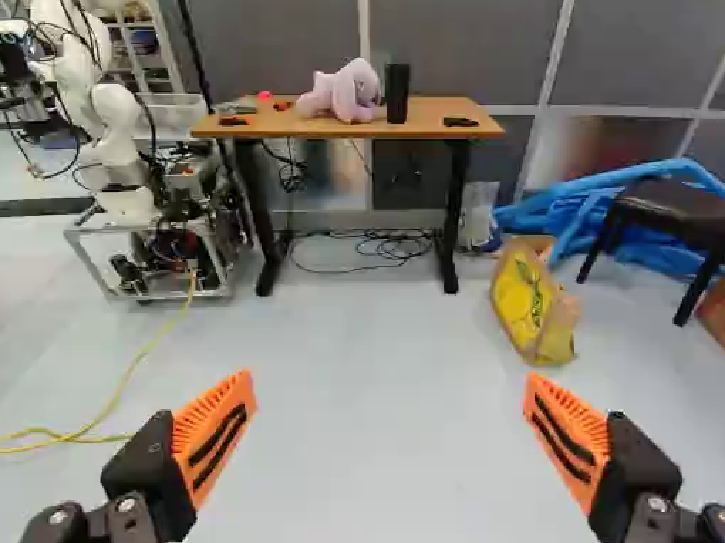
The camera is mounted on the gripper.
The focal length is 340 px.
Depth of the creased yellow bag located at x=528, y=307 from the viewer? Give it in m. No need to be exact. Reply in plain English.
1.3 m.
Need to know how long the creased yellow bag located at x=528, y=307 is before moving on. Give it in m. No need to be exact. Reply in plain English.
0.5 m, roughly.
